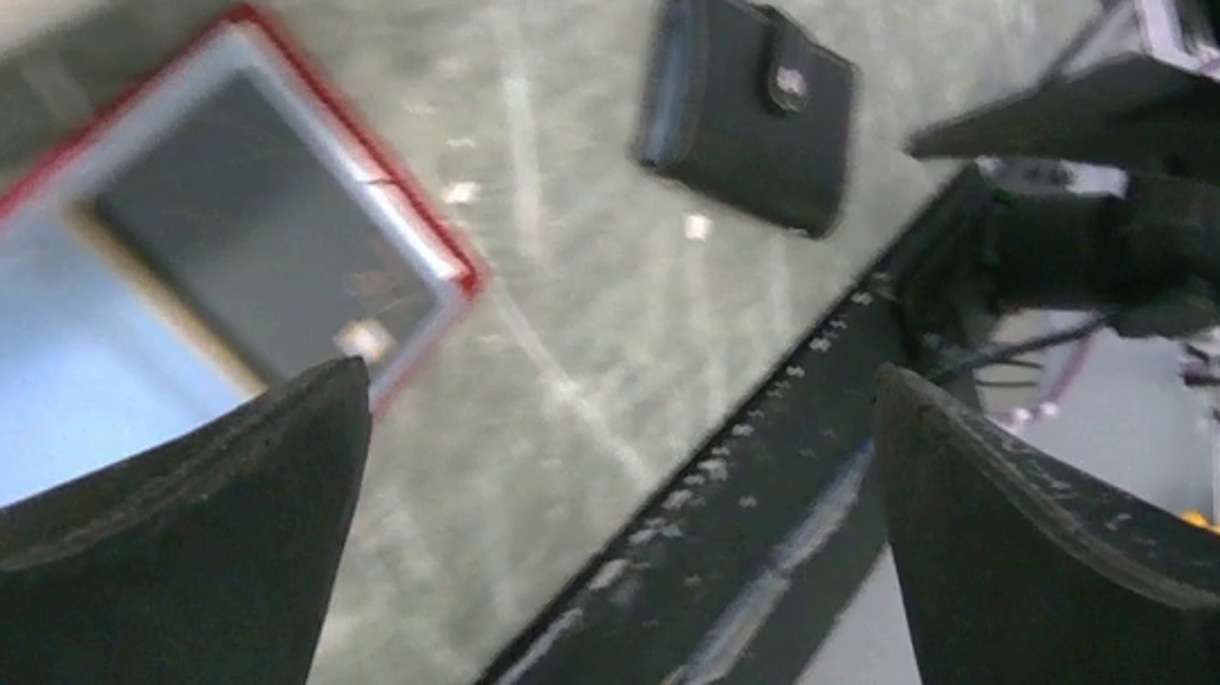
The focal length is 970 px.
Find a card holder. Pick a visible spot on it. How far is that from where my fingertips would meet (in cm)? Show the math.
Where the fingertips would meet: pixel (618, 383), depth ≈ 14.9 cm
Card holder: pixel (742, 138), depth ≈ 36.0 cm
Forward = object depth - fingertip depth = 36.0 - 14.9 = 21.1 cm
Right of the fingertips ≈ 3.7 cm
Down from the fingertips ≈ -6.6 cm
Distance = sqrt(forward^2 + right^2 + down^2) = sqrt(21.1^2 + 3.7^2 + (-6.6)^2) = 22.4 cm
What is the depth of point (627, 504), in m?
0.350
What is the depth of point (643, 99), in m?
0.353
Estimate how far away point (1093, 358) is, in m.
0.643
